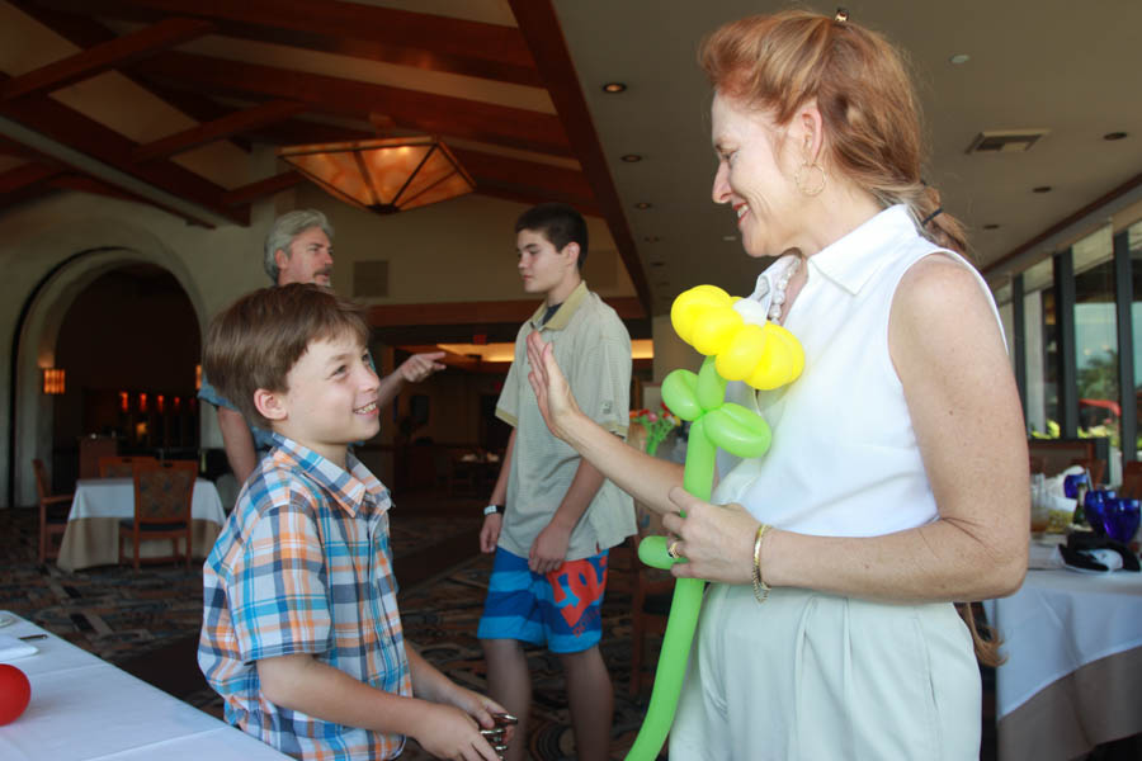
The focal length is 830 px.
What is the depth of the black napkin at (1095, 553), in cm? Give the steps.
Edges: (1060, 555), (1141, 559)
Actual size ≈ 20.8 cm
Apparent size = √((1141 − 1060)² + (559 − 555)²) = 81 px
Depth = focal length × actual size ÷ apparent size = 830 × 20.8 ÷ 81 = 213.1 cm
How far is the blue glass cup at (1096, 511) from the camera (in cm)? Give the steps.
Edges: (1102, 488), (1092, 530)
Actual size ≈ 11.6 cm
Apparent size = √((1102 − 1092)² + (530 − 488)²) = 43 px
Depth = focal length × actual size ÷ apparent size = 830 × 11.6 ÷ 43 = 223.9 cm
